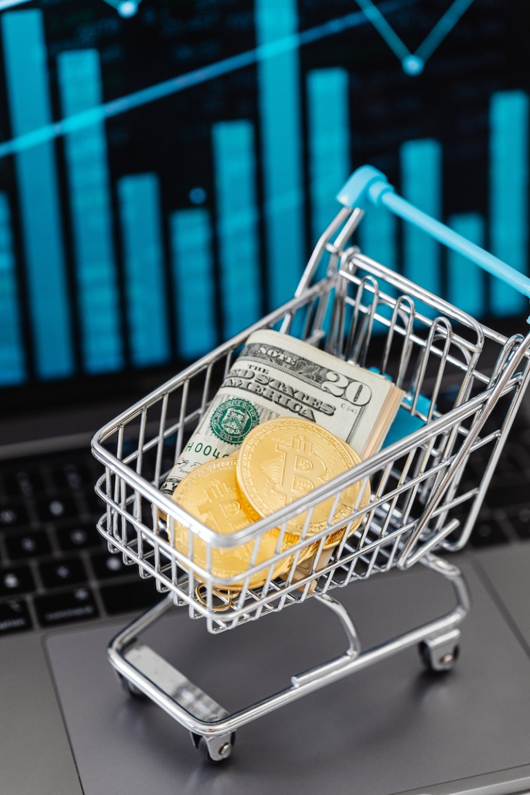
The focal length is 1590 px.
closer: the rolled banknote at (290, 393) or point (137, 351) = rolled banknote at (290, 393)
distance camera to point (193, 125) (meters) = 0.595
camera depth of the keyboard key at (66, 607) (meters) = 0.533
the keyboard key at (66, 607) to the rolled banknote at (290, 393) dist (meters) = 0.115
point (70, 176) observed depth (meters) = 0.594
